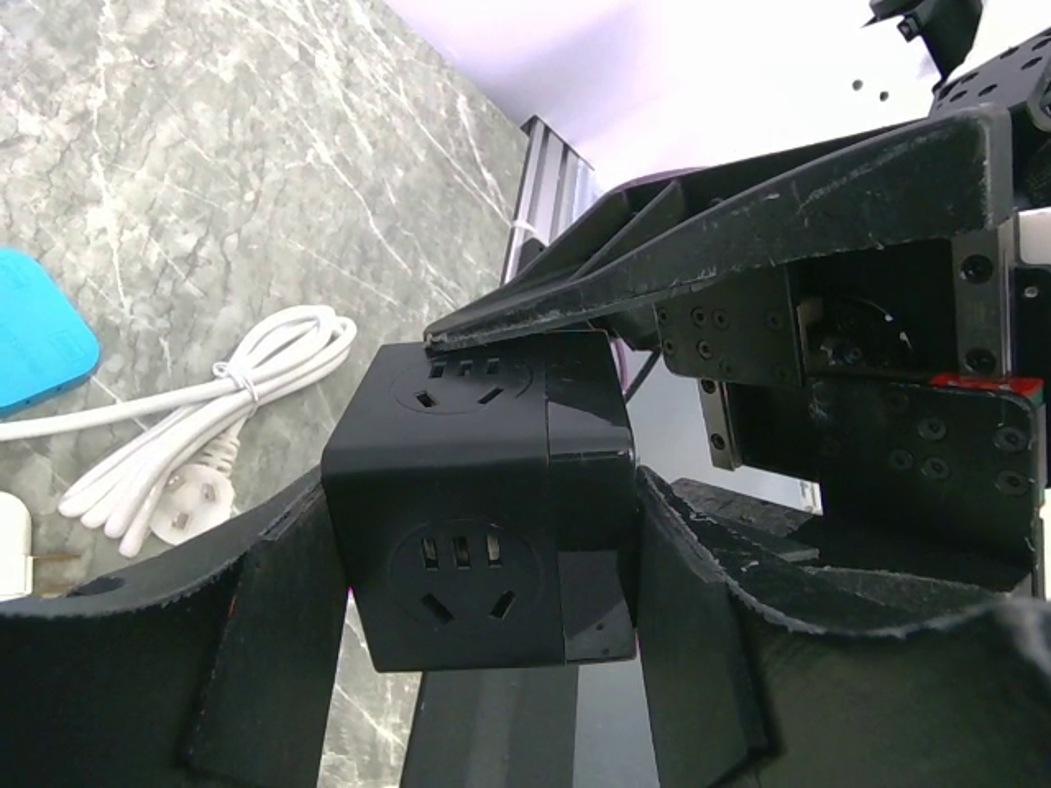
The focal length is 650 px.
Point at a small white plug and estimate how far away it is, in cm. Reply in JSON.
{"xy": [194, 504], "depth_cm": 27.1}
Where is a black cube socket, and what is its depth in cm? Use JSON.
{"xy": [480, 467], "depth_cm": 11.6}
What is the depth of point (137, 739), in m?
0.065
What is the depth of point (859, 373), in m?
0.155
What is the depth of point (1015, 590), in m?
0.132
